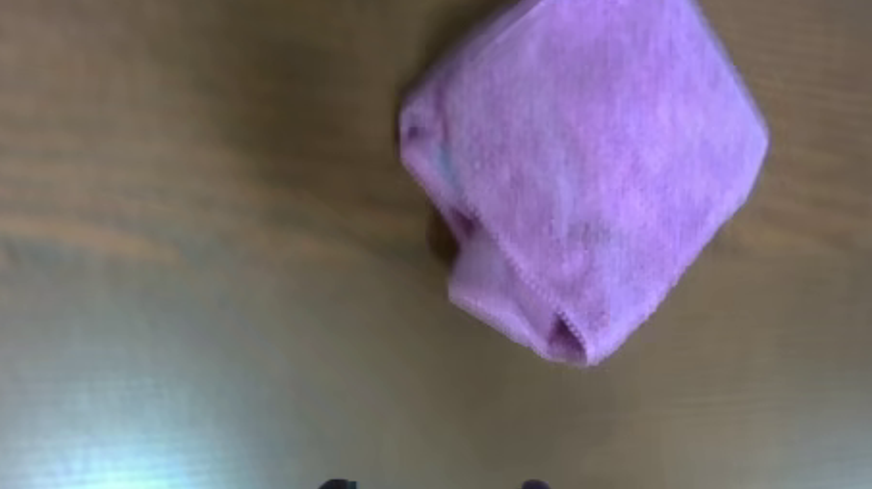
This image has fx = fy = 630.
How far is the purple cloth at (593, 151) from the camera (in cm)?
27.2
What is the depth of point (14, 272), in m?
0.224
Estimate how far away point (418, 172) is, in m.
0.260
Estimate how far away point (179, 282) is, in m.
0.242
